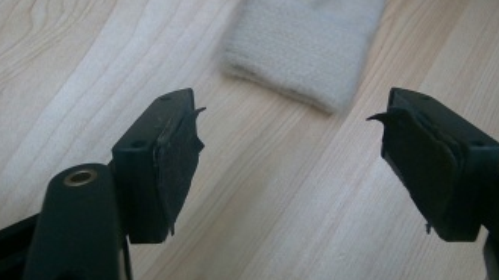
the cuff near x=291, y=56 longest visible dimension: 80 mm.
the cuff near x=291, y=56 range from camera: 191 mm.
